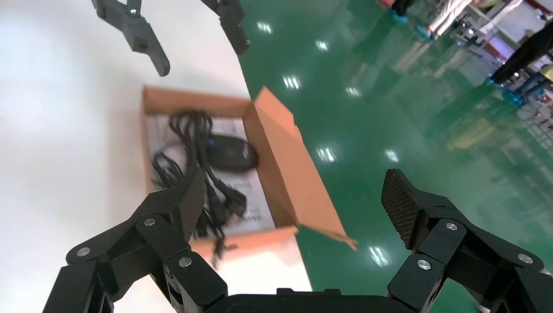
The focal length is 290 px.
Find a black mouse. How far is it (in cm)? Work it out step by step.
Pixel: (229, 153)
Opposite edges: (206, 150), (257, 158)
Apparent size = sqrt((257 - 206)^2 + (158 - 150)^2) = 52 px
Real size: about 7.8 cm
Depth = focal length * real size / apparent size = 290 * 7.8 / 52 = 43.5 cm
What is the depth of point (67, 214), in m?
0.312
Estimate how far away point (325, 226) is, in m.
0.430
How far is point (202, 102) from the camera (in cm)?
42.5
